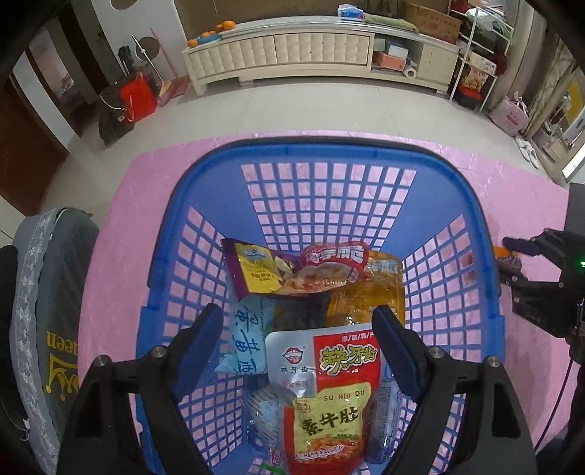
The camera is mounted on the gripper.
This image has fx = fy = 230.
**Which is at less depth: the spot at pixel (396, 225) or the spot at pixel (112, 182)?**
the spot at pixel (396, 225)

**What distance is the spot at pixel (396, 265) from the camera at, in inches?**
6.5 in

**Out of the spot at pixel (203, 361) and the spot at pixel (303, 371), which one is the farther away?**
the spot at pixel (303, 371)

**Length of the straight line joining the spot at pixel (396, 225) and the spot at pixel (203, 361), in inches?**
5.9 in

